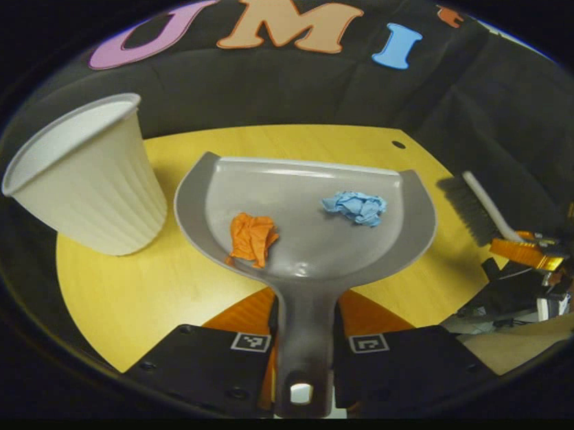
What's the camera depth reading for point (244,209)? 18.4 centimeters.
What's the depth of the dustpan at (312,236) in this frame? Roughly 17.2 centimeters.
Between point (235,294) and point (419,211), which is nearer the lens? point (419,211)
